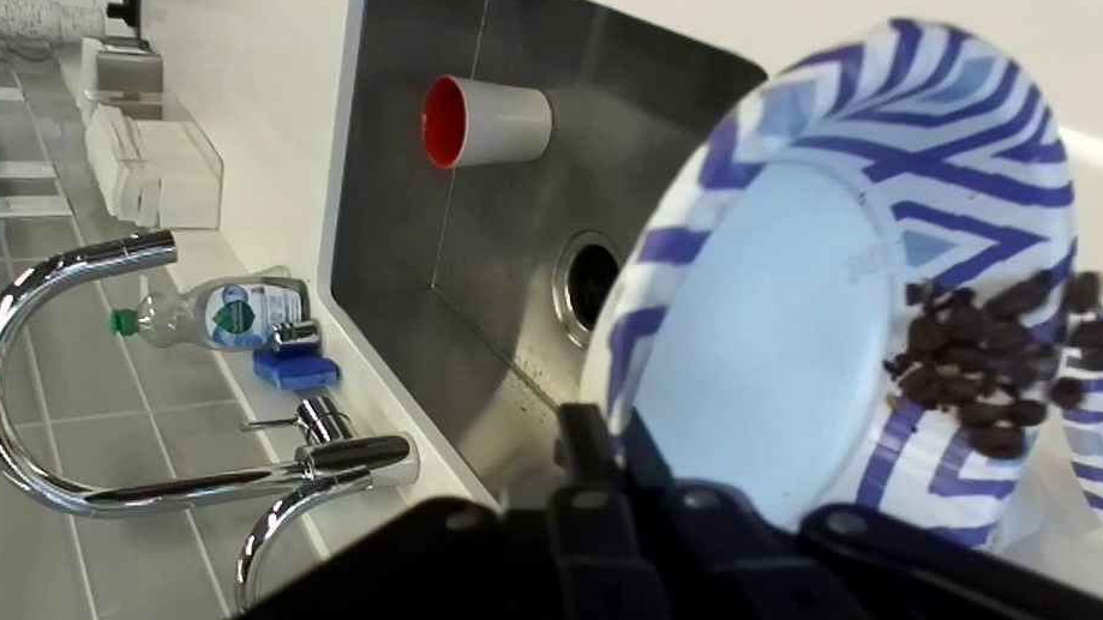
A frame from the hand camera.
With the gripper opened to 20 cm, will the red-lined cup located at (487, 120) fit between the fingers?
Answer: yep
Please identify which of the blue-and-white patterned paper bowl located at (876, 180) and the red-lined cup located at (487, 120) is nearest the camera.
Answer: the blue-and-white patterned paper bowl
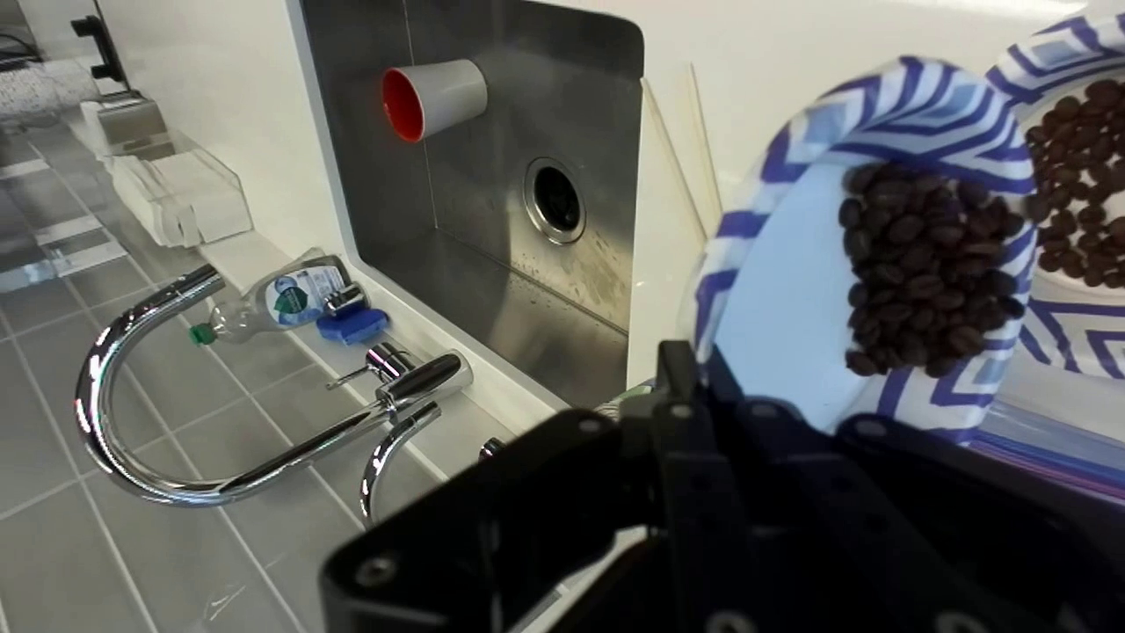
Please identify which of the red-lined cup located at (435, 93) and the blue-and-white patterned paper bowl located at (919, 115) is nearest the camera.
Answer: the blue-and-white patterned paper bowl
